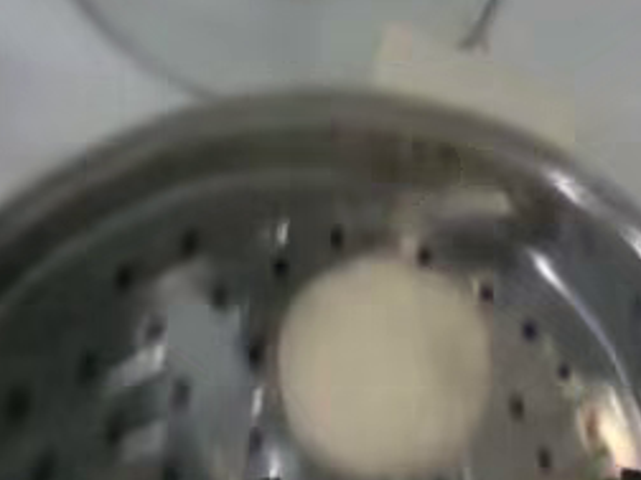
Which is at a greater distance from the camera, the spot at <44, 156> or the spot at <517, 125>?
spot at <44, 156>
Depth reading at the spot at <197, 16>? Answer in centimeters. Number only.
48.5
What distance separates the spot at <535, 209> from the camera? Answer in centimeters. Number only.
28.8
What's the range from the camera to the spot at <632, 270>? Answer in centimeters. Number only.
28.2
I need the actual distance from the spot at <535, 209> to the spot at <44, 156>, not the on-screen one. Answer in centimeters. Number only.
27.6
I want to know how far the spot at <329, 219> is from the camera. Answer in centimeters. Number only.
32.2
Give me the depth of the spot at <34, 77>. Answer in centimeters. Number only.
46.4
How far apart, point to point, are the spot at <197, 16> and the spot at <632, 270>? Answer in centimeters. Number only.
30.0
